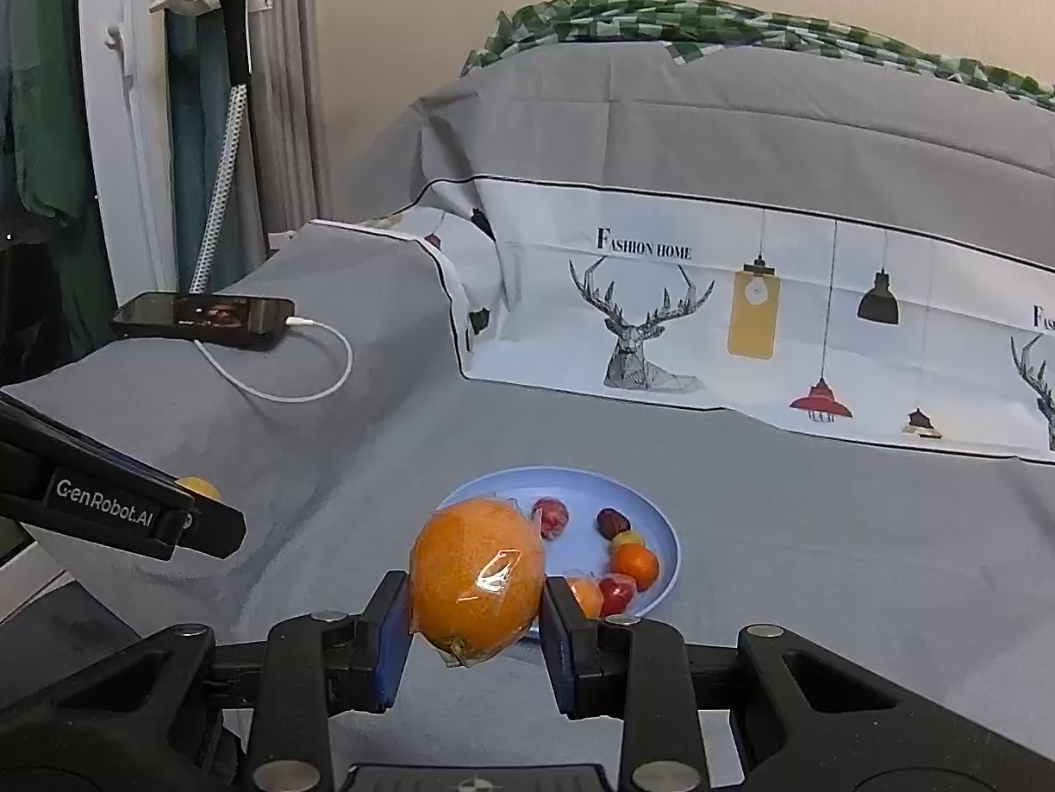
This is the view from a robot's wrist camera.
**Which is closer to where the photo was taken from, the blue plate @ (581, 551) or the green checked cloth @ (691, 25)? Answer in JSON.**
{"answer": "blue plate"}

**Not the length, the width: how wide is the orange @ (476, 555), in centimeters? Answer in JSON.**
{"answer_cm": 2.8}

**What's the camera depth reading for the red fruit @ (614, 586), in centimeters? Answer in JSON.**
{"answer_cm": 44.5}

